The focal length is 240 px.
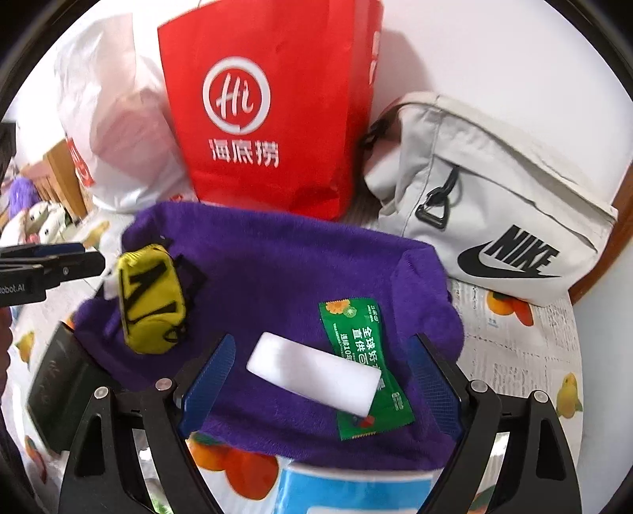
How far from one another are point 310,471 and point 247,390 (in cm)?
9.2

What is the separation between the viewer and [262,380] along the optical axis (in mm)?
177

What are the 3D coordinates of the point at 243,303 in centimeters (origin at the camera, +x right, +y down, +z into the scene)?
(-7.4, 3.3, 22.0)

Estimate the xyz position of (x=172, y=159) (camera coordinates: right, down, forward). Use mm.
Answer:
(-216, -159, 279)

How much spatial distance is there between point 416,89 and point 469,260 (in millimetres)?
220

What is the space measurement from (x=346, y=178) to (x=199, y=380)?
0.232m

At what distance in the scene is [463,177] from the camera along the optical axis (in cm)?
18.2

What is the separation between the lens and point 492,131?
0.149 meters

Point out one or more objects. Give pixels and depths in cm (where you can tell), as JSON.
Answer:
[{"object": "white Nike bag", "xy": [494, 189], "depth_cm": 17.1}, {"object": "white plastic bag", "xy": [118, 118]}, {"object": "white block", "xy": [312, 372], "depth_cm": 13.3}, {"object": "blue-white pack", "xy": [356, 490]}, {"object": "dark box", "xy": [59, 379]}, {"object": "green sachet", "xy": [356, 332], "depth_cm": 20.2}]

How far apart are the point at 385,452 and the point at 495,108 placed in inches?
15.21

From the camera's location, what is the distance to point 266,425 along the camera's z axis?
15.2 cm

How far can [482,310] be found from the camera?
0.754ft

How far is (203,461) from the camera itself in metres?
0.131

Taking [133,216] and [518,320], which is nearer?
[518,320]

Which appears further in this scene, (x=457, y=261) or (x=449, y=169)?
(x=457, y=261)

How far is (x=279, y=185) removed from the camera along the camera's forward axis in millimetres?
253

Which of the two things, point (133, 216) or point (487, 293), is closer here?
point (487, 293)

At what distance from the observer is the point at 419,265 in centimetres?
20.9
